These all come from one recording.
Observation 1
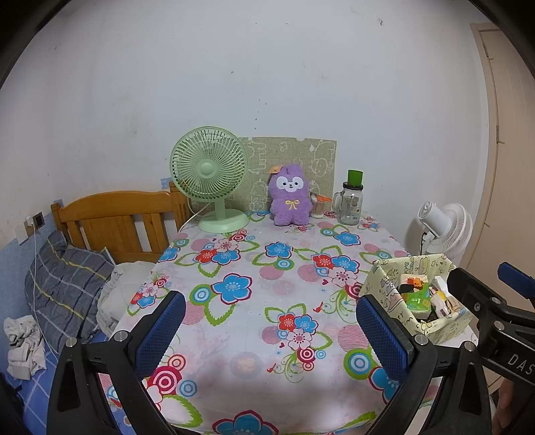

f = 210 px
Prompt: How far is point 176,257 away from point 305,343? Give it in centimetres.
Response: 38.7

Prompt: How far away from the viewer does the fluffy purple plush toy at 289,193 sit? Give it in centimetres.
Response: 65.6

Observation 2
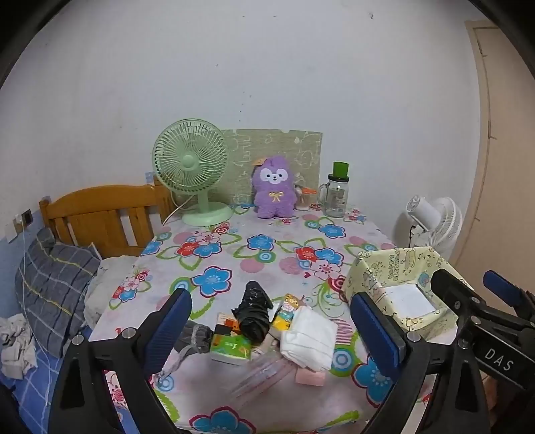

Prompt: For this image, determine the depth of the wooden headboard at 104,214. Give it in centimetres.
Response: 69.7

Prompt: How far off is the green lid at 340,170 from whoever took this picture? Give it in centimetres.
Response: 61.4

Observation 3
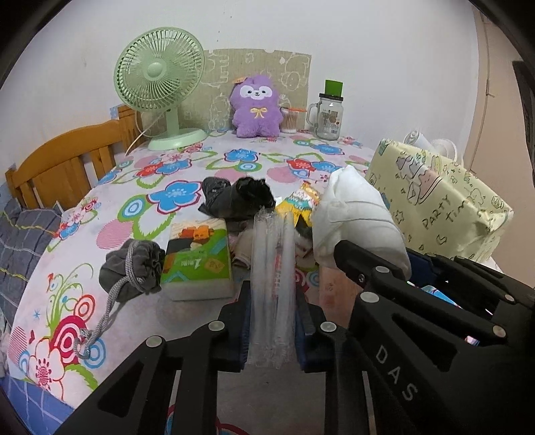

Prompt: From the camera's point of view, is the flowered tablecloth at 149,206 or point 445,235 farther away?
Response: flowered tablecloth at 149,206

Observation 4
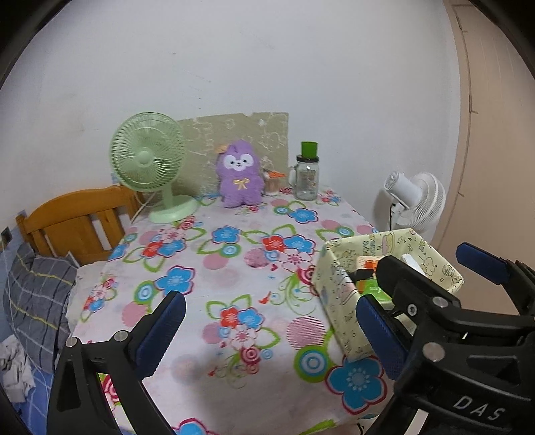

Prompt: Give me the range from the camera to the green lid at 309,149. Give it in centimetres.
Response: 57.5

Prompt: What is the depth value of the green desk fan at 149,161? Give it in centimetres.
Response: 41.3

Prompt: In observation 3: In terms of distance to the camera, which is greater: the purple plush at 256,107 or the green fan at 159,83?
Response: purple plush

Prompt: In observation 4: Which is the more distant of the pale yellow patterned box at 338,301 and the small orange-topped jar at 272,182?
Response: small orange-topped jar

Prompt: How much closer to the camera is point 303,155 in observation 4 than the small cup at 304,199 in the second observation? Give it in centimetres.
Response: 11.9

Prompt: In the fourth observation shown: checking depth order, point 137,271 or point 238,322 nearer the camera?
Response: point 238,322

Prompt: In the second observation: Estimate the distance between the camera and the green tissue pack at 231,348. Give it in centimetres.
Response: 23.6

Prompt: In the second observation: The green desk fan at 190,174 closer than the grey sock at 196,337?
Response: no

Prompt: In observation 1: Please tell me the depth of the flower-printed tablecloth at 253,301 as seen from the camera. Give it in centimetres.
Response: 37.6

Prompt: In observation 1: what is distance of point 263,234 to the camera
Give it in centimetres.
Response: 62.7

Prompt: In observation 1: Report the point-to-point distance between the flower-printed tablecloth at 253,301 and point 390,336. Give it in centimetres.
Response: 32.8

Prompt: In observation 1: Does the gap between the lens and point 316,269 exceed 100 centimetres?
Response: no

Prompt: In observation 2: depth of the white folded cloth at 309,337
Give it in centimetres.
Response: 23.7

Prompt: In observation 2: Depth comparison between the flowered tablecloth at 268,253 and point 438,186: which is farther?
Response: point 438,186

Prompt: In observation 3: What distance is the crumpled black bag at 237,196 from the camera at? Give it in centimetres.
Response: 15.8

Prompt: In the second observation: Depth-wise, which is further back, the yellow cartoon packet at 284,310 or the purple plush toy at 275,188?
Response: purple plush toy

